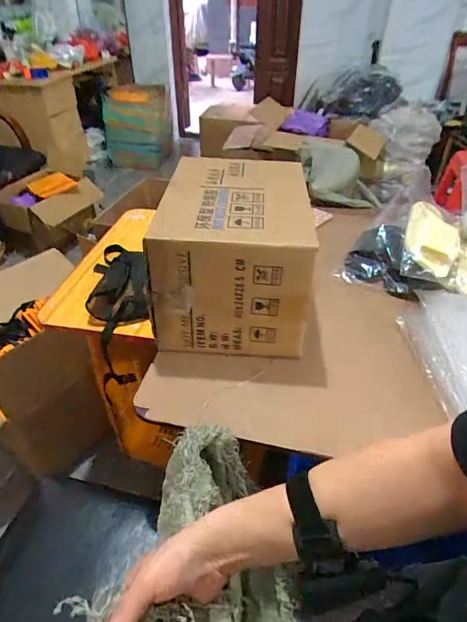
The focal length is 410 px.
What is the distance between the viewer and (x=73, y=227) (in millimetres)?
2682

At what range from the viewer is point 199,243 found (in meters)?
0.657

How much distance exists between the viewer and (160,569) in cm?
32.0

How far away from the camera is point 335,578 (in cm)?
33.4

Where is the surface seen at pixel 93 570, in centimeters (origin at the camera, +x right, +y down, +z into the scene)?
(-25.6, 47.5, 74.9)

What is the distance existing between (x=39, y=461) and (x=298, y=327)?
92.7cm

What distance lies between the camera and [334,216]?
1.358 metres

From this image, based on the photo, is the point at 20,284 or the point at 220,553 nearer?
the point at 220,553

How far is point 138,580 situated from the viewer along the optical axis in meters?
0.322

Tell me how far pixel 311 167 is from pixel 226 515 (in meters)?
1.579

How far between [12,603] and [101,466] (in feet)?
1.797

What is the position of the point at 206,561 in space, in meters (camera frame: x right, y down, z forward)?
(-0.022, 0.202, 0.329)

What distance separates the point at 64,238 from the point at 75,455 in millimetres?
1722

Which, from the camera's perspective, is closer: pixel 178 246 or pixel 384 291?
pixel 178 246

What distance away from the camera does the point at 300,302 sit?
726 mm

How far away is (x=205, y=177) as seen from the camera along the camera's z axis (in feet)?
2.763

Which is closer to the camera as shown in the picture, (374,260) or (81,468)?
(374,260)

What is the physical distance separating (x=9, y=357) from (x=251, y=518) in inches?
37.35

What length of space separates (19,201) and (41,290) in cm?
83.8

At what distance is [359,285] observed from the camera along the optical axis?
0.995 meters

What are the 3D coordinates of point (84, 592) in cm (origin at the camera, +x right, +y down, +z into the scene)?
(-26.5, 50.3, 72.9)

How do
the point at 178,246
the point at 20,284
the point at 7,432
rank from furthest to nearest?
1. the point at 20,284
2. the point at 7,432
3. the point at 178,246

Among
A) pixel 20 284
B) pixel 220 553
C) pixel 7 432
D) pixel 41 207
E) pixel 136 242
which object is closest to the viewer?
pixel 220 553
